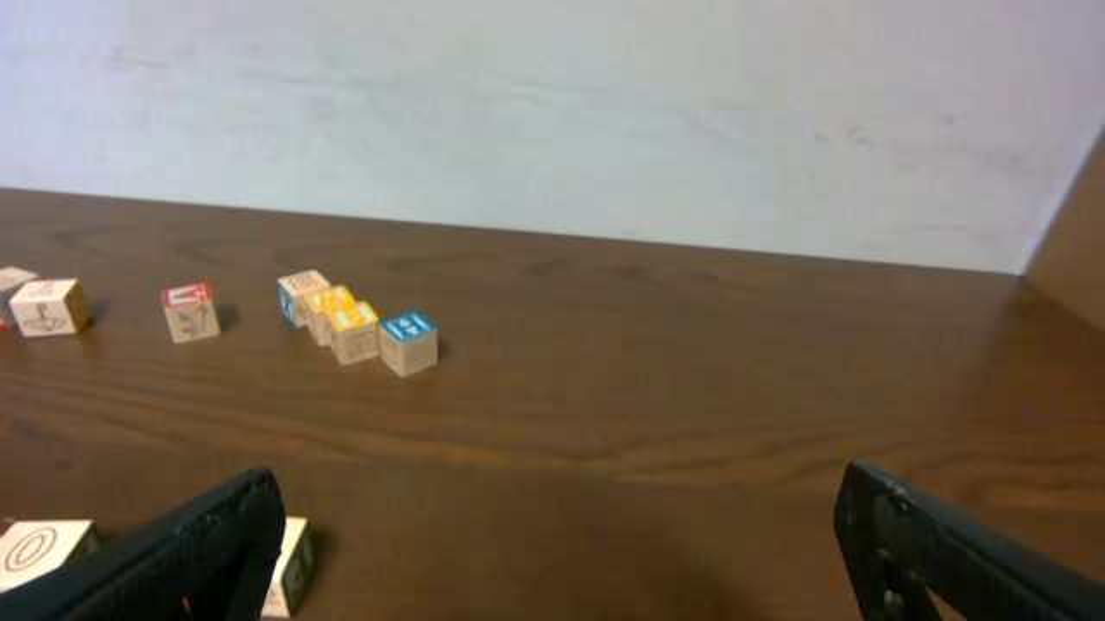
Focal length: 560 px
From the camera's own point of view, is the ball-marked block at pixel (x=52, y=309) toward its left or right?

left

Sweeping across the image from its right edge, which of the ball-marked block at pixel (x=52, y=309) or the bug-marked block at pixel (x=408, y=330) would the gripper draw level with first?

the bug-marked block

